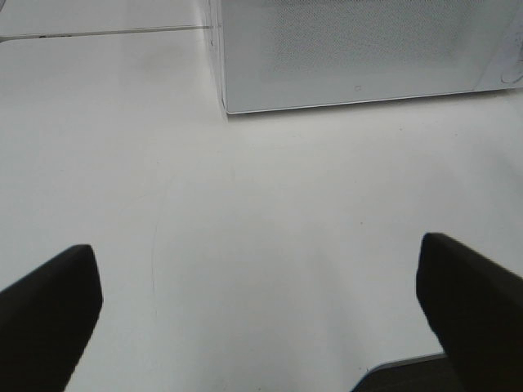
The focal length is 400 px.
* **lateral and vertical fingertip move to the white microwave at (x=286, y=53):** right 3.3 centimetres, up 4.4 centimetres
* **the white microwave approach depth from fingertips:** 34.8 centimetres
